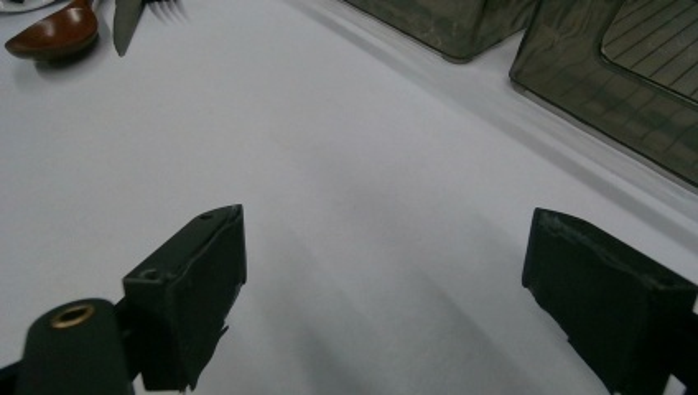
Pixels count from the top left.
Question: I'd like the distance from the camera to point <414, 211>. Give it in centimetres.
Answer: 14.6

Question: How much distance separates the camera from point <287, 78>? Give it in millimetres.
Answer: 203

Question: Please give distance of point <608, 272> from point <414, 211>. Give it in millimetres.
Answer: 81

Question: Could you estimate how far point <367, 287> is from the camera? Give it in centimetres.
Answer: 12.7

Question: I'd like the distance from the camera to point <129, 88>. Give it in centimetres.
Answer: 20.2

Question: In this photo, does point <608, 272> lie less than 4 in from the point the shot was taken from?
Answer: yes

